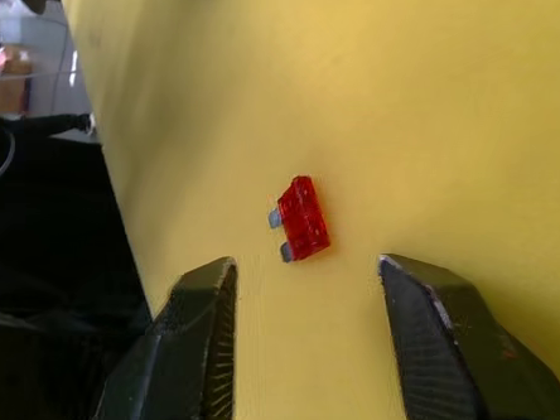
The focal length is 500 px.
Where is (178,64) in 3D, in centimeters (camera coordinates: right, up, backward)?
(-4.1, 5.9, -20.2)

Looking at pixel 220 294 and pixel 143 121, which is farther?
pixel 143 121

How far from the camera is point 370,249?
115mm

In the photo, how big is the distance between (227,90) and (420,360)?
120 millimetres

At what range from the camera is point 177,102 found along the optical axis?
0.20 m

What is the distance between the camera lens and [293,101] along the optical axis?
0.456 ft

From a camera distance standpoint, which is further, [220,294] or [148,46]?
[148,46]

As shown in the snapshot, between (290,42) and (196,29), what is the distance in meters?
0.06

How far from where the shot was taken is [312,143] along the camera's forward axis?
0.13 m

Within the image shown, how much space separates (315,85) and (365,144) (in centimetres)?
2.5

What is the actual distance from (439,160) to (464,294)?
0.03 metres

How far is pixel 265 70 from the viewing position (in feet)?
0.50

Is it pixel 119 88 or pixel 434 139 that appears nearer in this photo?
pixel 434 139

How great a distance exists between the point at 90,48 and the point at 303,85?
0.790ft

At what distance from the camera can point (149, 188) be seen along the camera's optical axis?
232 millimetres

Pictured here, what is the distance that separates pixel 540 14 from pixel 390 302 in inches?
2.22

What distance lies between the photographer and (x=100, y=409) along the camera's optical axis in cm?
6.1

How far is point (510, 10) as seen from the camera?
0.288 feet

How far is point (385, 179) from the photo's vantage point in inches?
4.35

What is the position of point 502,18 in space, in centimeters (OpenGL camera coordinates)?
(3.9, 3.4, -8.9)

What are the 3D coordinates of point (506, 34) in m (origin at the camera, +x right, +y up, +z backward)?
(0.040, 0.031, -0.088)

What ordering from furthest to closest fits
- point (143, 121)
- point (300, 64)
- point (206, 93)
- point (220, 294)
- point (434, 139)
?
point (143, 121) → point (206, 93) → point (300, 64) → point (434, 139) → point (220, 294)

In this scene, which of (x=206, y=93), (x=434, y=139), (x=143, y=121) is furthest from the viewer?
(x=143, y=121)
